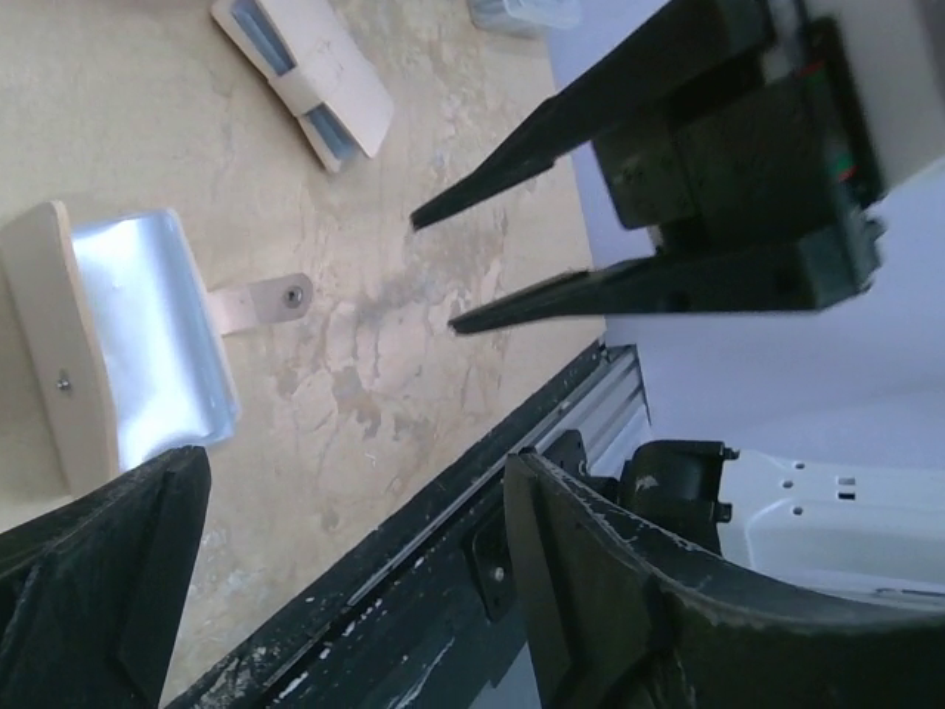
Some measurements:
In the image, the holder at 121,347 is, relative to the tan folded wallet, on the left.
The holder at 121,347 is the target; the vertical direction the tan folded wallet needs to travel in the image is down.
